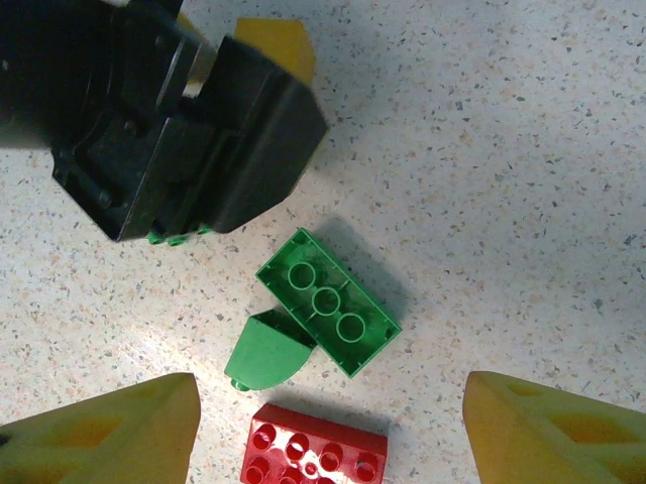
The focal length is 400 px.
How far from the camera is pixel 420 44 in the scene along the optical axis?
19.7 cm

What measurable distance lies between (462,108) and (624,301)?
0.12 meters

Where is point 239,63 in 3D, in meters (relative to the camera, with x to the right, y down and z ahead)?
(-0.025, -0.054, 0.115)

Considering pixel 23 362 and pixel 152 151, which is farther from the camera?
pixel 23 362

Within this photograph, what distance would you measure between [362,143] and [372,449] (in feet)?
0.48

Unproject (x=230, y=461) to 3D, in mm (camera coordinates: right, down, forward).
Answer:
(-49, 112, 203)

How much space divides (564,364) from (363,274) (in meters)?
0.10

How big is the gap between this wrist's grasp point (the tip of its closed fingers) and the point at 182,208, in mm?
73

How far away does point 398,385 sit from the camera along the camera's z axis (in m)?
0.19

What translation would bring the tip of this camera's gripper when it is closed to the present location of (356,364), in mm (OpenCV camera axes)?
(13, 18, 83)

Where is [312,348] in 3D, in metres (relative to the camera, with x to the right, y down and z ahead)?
(-0.005, 0.044, 0.169)

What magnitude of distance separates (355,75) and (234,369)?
0.511ft

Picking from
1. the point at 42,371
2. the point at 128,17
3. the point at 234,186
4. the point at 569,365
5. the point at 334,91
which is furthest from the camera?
the point at 42,371

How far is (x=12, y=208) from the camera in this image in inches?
9.33

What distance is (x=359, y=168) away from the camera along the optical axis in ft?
0.66

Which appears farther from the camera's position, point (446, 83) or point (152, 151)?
point (446, 83)

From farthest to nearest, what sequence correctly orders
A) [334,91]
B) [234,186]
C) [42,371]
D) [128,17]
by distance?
[42,371] > [334,91] > [234,186] > [128,17]

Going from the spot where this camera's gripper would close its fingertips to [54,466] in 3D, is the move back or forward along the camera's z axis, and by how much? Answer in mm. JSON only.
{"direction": "back", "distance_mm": 36}

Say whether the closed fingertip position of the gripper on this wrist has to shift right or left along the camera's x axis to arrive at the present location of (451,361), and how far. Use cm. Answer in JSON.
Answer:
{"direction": "right", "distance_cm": 5.9}

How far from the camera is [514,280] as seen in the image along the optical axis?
18.3 centimetres

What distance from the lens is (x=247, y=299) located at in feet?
0.68

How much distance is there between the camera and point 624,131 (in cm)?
17.8

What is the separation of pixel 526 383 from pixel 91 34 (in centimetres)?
13.1

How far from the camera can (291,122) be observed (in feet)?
0.42

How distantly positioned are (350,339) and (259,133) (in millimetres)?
97

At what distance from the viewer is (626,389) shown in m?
0.17

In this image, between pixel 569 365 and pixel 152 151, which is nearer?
pixel 152 151
